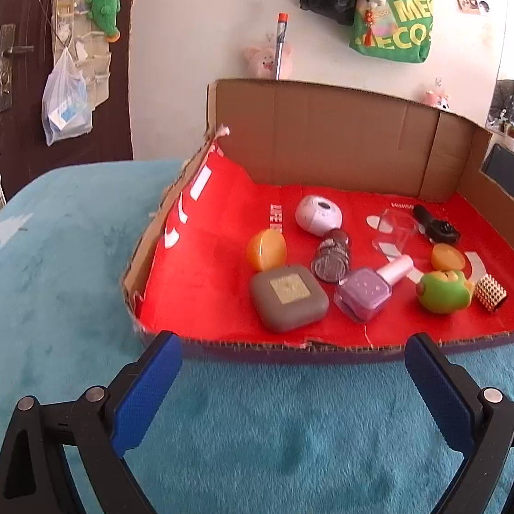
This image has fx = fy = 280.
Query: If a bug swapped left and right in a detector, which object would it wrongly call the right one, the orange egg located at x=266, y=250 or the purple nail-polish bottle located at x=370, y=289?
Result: the orange egg
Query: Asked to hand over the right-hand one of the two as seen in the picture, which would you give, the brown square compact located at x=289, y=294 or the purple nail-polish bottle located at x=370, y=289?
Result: the purple nail-polish bottle
